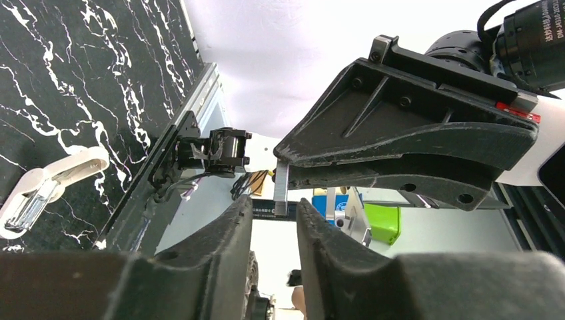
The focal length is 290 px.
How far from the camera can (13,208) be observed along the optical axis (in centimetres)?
26.2

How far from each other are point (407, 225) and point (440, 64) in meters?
2.945

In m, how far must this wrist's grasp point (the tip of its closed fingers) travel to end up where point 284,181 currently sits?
0.013

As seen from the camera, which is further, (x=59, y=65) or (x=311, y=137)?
(x=59, y=65)

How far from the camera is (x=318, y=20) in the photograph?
62.9 centimetres

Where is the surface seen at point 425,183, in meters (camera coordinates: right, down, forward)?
(0.086, 0.012, 0.167)

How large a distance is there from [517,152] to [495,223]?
3284 mm

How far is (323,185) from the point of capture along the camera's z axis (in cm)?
15.8

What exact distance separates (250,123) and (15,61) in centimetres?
62.6

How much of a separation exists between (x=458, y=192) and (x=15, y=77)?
14.96 inches

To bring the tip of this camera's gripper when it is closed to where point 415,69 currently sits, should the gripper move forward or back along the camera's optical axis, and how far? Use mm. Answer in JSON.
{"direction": "forward", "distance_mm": 21}

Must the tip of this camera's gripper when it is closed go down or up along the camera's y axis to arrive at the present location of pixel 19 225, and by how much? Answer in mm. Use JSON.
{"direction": "down", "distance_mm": 41}

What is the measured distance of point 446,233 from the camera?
2.685 metres

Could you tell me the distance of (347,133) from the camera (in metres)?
0.151

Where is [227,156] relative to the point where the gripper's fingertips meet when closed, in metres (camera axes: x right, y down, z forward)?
(-0.085, -0.029, 0.360)

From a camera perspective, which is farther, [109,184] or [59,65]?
[109,184]

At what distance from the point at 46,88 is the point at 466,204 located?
1.281 feet

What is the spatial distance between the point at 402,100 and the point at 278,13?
55.3cm

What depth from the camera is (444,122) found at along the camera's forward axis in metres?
0.149

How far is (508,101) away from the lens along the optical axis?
0.484 feet

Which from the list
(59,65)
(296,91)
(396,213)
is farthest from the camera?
(396,213)

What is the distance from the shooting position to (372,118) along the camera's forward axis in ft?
0.525

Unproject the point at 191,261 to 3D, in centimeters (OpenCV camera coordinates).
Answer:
(-1.8, 2.1, 6.1)

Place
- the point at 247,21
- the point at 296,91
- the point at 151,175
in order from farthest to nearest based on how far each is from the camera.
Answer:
1. the point at 296,91
2. the point at 247,21
3. the point at 151,175

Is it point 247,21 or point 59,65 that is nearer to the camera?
point 59,65

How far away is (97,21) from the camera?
364 mm

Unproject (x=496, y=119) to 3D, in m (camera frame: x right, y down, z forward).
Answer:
(0.109, -0.022, 0.142)
